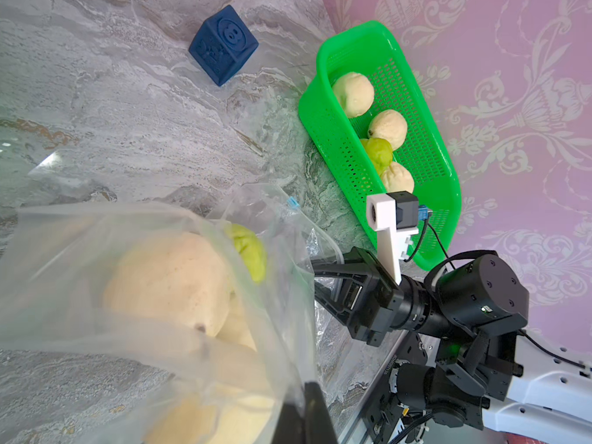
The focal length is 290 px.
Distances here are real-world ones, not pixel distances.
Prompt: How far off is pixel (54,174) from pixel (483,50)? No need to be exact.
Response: around 65 cm

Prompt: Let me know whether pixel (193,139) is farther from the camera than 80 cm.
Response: no

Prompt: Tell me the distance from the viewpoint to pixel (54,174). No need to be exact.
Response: around 27 cm

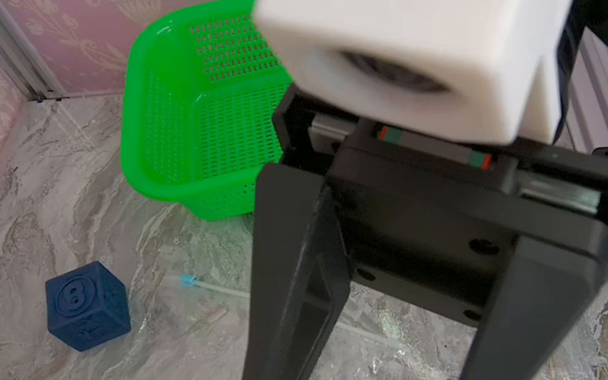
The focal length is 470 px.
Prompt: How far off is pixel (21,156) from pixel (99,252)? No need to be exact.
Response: around 21 cm

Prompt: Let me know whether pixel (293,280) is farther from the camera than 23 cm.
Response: no

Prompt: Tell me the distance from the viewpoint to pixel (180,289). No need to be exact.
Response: around 50 cm

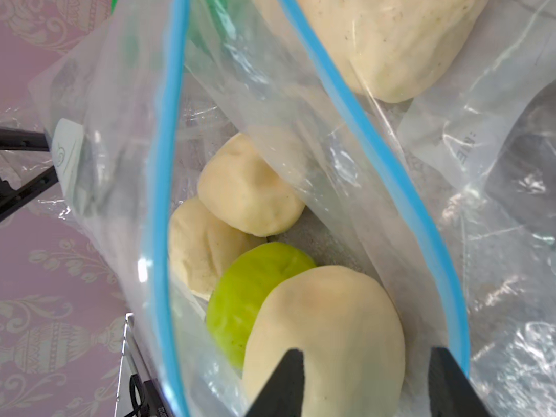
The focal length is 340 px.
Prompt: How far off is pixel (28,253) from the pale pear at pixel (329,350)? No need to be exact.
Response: around 70 cm

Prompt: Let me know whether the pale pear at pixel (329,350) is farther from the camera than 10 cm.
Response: yes

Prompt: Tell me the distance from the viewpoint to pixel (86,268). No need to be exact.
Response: around 75 cm

